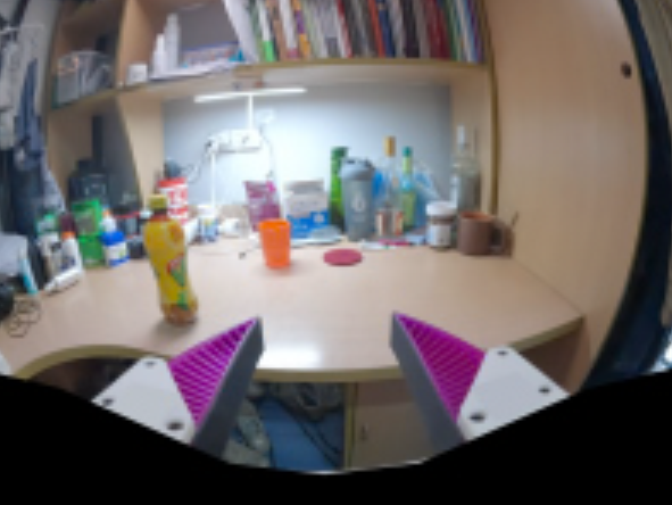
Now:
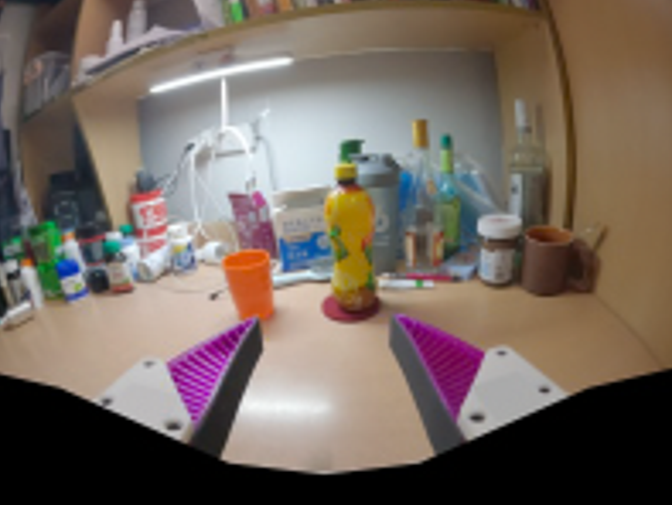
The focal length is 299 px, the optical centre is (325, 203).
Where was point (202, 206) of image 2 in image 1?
[218, 191]
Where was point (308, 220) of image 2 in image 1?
[308, 202]
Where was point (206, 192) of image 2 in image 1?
[222, 180]
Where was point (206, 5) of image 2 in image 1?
[244, 38]
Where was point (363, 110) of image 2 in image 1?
[345, 124]
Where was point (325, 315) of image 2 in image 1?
[327, 262]
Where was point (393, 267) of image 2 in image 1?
[368, 236]
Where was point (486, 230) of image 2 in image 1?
[432, 211]
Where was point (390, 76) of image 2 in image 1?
[368, 98]
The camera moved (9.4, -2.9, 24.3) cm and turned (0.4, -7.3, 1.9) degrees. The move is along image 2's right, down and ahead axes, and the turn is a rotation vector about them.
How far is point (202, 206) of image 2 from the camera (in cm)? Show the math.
Match in image 1: (218, 191)
Lens distortion: too large to triangulate
Estimated depth ≈ 85.8 cm
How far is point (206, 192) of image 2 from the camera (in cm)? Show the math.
Match in image 1: (222, 180)
Lens distortion: too large to triangulate
Estimated depth ≈ 85.4 cm
